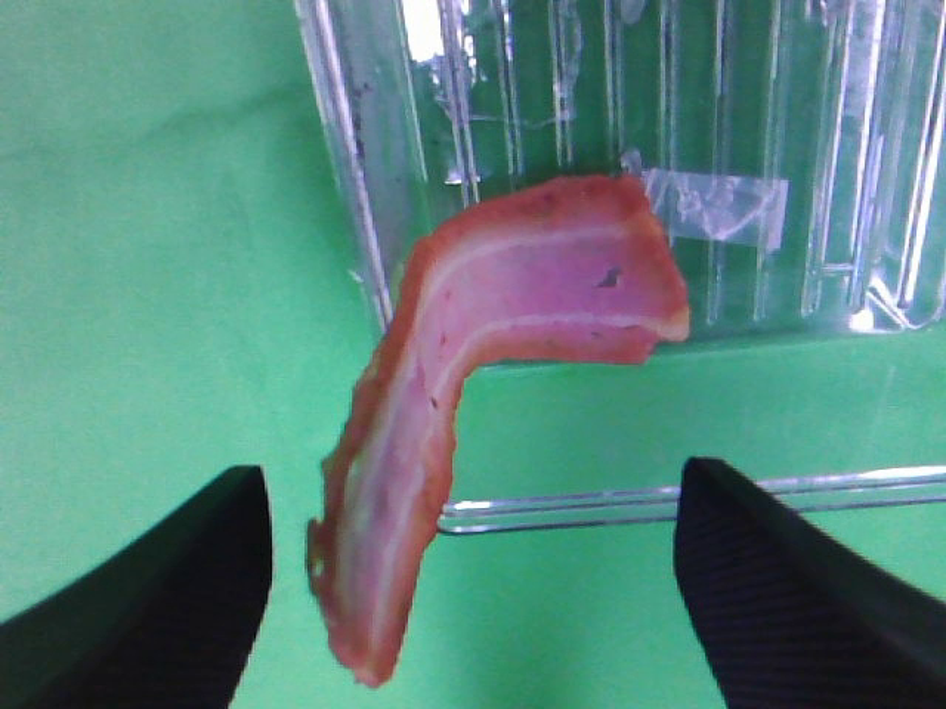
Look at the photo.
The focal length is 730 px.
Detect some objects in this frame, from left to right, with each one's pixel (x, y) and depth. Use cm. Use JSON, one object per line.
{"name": "pink curved meat slice", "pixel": [571, 269], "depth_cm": 16.9}
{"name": "clear plastic tray", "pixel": [788, 152], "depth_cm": 16.0}

